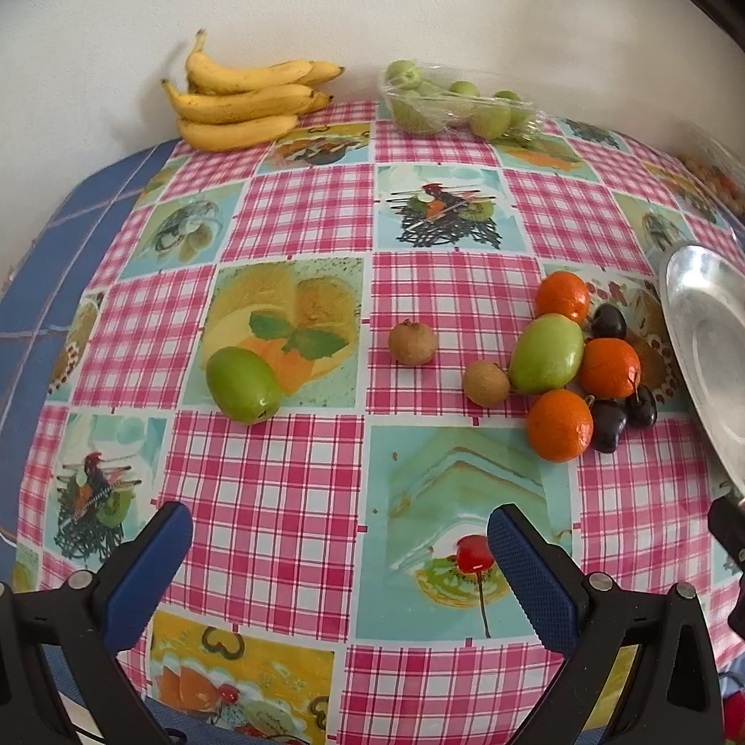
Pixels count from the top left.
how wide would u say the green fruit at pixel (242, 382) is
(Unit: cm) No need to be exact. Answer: Approximately 4cm.
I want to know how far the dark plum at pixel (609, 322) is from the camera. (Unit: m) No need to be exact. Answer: Approximately 0.17m.
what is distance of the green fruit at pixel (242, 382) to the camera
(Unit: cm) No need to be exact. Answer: Roughly 18cm from the viewpoint.
